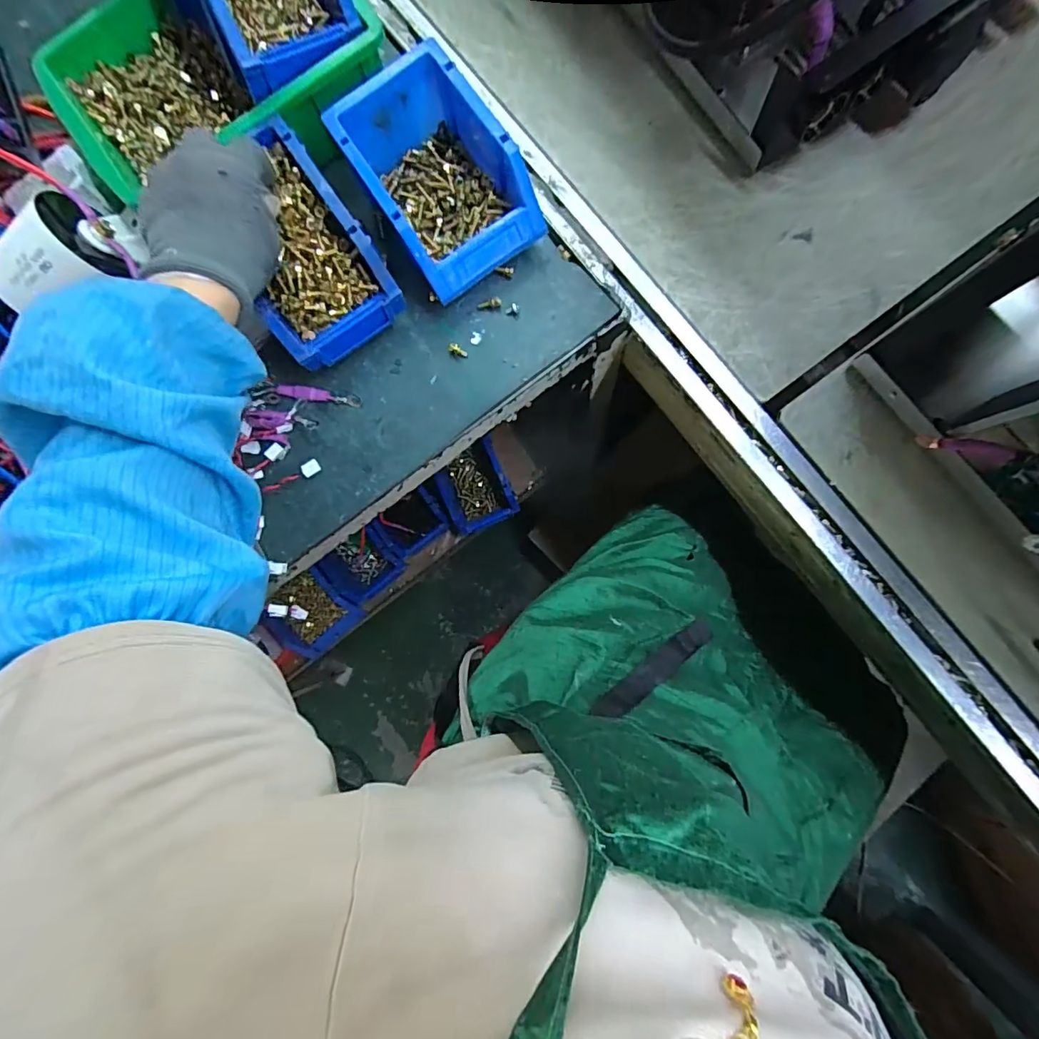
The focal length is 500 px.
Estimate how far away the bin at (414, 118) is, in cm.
40.5
